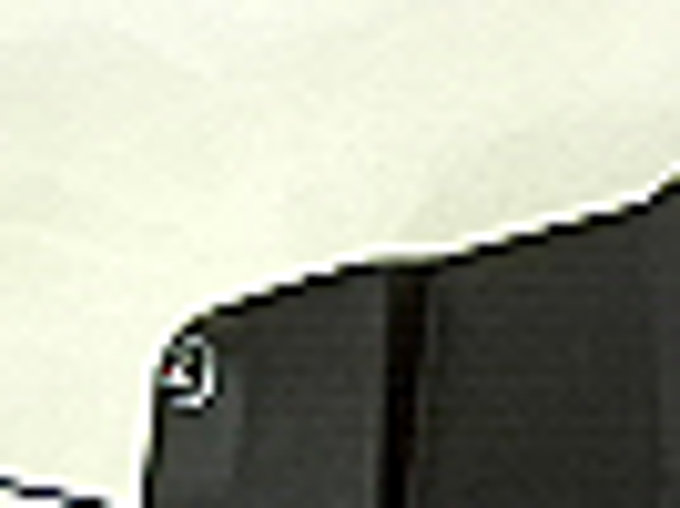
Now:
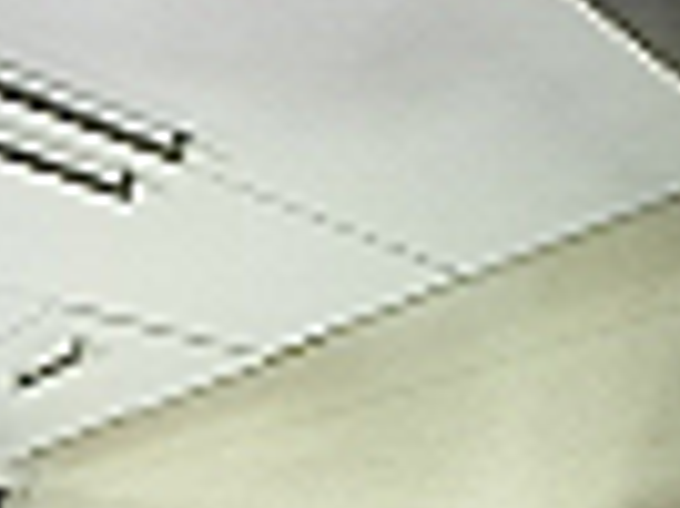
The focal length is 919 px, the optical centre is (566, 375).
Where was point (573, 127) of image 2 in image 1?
out of view
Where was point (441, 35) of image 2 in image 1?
out of view
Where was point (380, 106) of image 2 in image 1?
out of view
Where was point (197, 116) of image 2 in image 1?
out of view
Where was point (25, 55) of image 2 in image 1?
out of view
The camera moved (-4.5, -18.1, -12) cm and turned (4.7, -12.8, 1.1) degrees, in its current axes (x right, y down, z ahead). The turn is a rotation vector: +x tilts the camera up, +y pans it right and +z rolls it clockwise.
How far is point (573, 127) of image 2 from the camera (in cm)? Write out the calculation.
Match in image 1: out of view, so can't triangulate
Depth ≈ 90.9 cm
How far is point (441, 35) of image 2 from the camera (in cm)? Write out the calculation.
Match in image 1: out of view, so can't triangulate
Depth ≈ 77.7 cm
